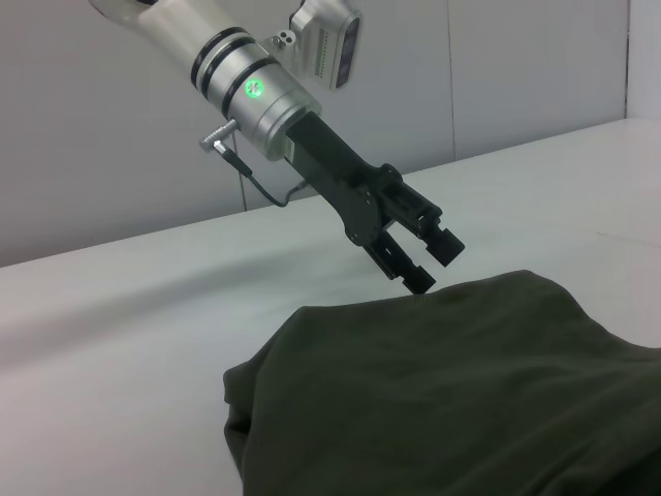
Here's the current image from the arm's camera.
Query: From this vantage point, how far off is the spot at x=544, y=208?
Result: The camera is 732 mm from the spot at x=544, y=208.
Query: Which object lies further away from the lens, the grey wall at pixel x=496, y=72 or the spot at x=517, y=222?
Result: That would be the grey wall at pixel x=496, y=72.
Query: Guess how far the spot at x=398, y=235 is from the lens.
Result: Close to 703 mm.
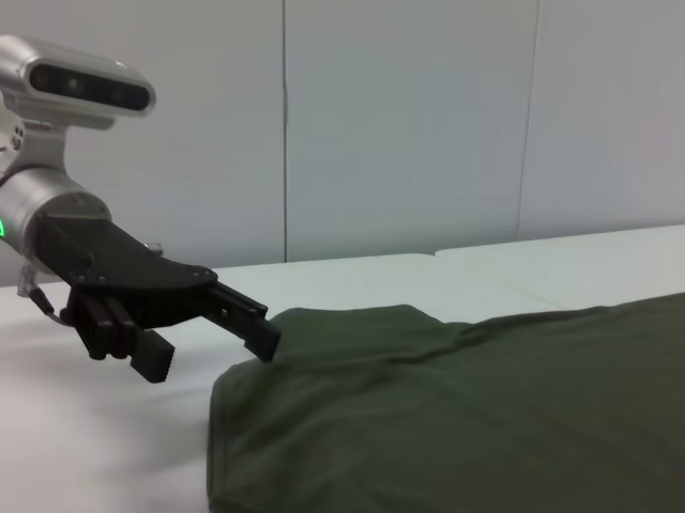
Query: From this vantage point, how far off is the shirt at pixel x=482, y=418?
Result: The camera is 429 mm from the shirt at pixel x=482, y=418.
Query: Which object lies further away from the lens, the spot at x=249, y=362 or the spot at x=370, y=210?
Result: That would be the spot at x=370, y=210.
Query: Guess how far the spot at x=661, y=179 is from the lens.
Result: Close to 1109 mm.
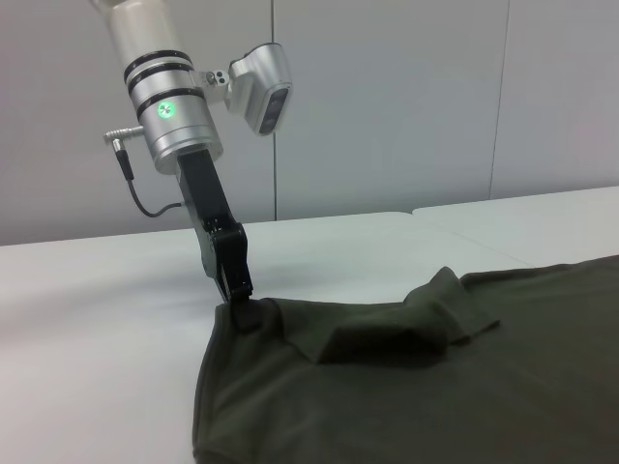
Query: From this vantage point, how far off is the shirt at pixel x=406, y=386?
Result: The camera is 407 mm from the shirt at pixel x=406, y=386.
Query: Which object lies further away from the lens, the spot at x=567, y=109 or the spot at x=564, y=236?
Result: That would be the spot at x=567, y=109.
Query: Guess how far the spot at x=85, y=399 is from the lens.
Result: Close to 399 mm.
